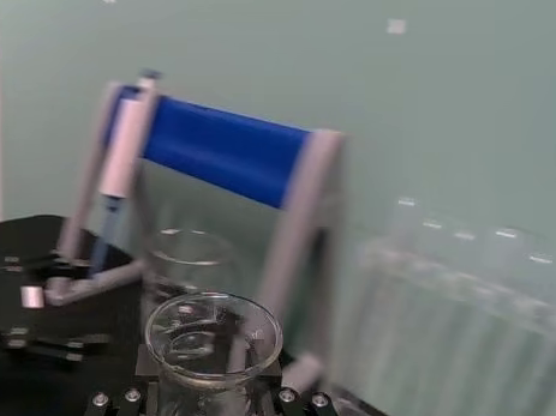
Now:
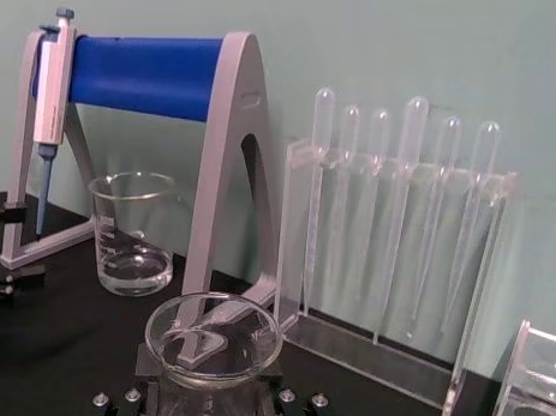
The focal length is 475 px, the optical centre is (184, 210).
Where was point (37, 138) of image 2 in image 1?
[106, 189]
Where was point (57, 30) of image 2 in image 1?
[140, 90]
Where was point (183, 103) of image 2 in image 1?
[258, 185]
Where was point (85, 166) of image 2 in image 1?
[141, 212]
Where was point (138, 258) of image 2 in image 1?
hidden
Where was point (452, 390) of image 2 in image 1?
out of view
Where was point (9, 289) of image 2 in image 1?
[77, 356]
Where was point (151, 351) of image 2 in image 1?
on the gripper
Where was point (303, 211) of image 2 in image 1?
[365, 307]
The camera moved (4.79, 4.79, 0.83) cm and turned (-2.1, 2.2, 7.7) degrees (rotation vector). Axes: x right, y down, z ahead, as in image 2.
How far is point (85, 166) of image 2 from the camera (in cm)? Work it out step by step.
Match in image 1: (141, 212)
Lens distortion: small
With the camera's turn undone = (141, 212) rotated by (2.1, -2.2, -7.7) degrees = (122, 202)
Disparity in x = 122 - 85 = 37 px
Pixels from centre = 122 - 184 = -62 px
Depth = (focal length × move right - pixels from centre × move ahead) / disparity = (475 × 4.79 - (-62) × 0.83) / 37 = (2275.25 - (-51.46)) / 37 = 2326.71 / 37 = 62.9 cm
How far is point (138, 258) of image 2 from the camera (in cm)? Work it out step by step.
Match in image 1: hidden, so can't triangulate
Depth by eye ≈ 50.9 cm
